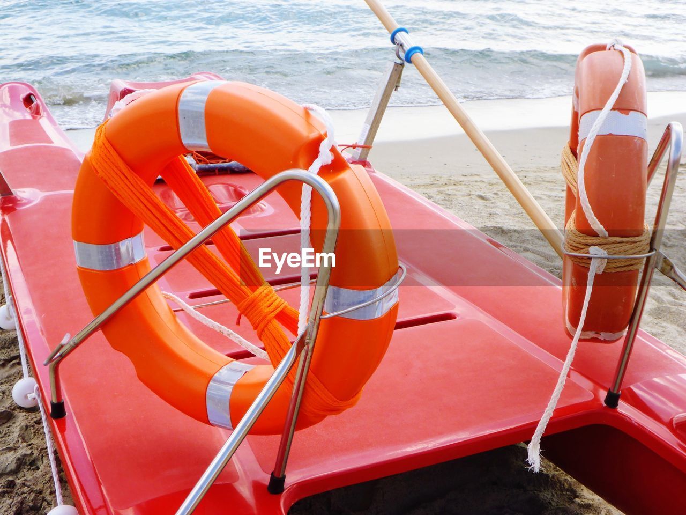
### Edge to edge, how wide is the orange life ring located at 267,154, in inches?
29.0 inches

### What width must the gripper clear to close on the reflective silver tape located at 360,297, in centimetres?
5.8 centimetres

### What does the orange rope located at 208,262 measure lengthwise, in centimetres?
77.8 centimetres

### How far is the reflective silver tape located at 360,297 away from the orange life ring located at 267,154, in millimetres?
334 millimetres

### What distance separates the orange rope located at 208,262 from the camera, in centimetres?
211.8 centimetres

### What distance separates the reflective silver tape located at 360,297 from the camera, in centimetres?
193.5 centimetres

